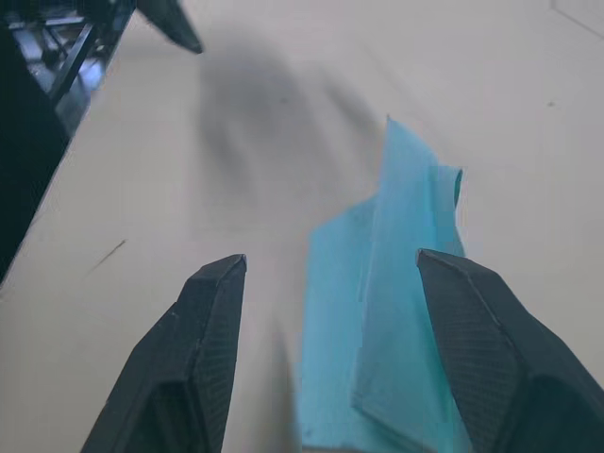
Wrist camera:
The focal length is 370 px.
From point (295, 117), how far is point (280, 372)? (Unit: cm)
15.6cm
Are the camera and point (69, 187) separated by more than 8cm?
Yes
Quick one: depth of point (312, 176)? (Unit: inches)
7.7in
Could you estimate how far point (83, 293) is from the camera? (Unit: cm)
15.1cm
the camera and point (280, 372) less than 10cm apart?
No
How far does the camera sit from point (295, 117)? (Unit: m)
0.230m
